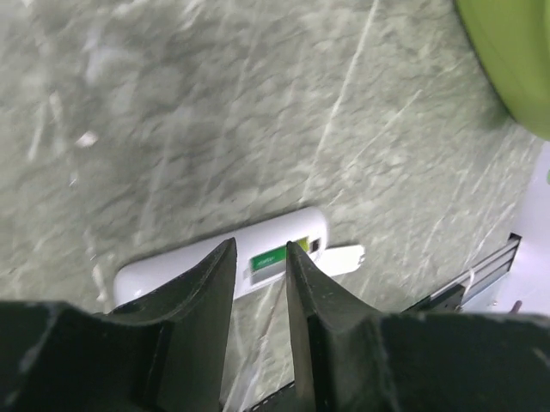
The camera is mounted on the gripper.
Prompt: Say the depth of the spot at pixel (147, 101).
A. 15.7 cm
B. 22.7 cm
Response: A

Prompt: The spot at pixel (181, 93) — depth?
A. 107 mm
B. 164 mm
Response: B

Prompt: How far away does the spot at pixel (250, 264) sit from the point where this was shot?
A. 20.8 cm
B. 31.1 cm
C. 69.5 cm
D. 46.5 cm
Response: A

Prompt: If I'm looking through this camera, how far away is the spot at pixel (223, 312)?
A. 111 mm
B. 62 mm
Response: A

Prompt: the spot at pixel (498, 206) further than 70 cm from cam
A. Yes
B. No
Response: B

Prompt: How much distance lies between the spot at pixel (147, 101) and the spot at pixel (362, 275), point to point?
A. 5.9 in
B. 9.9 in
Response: B

